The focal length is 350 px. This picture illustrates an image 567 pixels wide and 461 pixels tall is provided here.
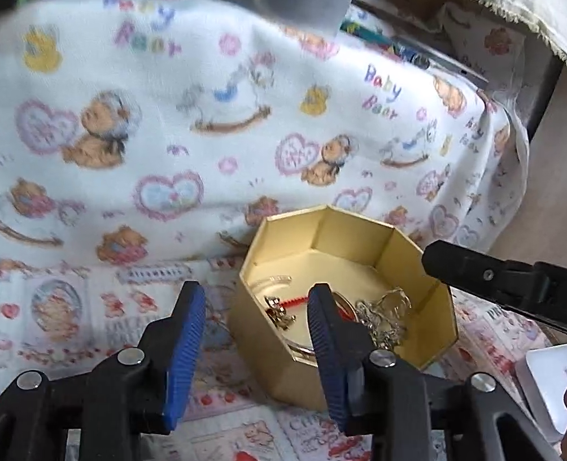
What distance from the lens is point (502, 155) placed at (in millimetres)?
300

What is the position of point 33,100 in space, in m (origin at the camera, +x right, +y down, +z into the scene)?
(-0.099, -0.050, 0.105)

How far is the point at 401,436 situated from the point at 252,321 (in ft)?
0.357

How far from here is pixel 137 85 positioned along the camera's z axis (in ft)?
0.408

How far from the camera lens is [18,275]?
0.486 feet

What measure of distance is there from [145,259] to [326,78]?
0.144 metres

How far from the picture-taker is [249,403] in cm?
15.0

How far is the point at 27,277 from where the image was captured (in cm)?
15.0

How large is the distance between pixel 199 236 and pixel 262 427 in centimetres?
11.3

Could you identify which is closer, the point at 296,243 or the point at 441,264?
the point at 441,264

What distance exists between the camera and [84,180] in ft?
0.461

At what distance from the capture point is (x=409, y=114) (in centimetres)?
19.6

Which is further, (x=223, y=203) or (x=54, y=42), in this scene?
(x=223, y=203)

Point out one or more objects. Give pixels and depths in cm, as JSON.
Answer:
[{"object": "gold box", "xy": [273, 364], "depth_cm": 14.7}]

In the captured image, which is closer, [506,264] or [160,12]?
[160,12]

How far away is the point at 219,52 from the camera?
0.130 metres

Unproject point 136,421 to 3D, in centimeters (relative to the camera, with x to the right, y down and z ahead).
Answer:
(-3.1, 4.2, 6.2)

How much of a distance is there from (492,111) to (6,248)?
13.95 inches
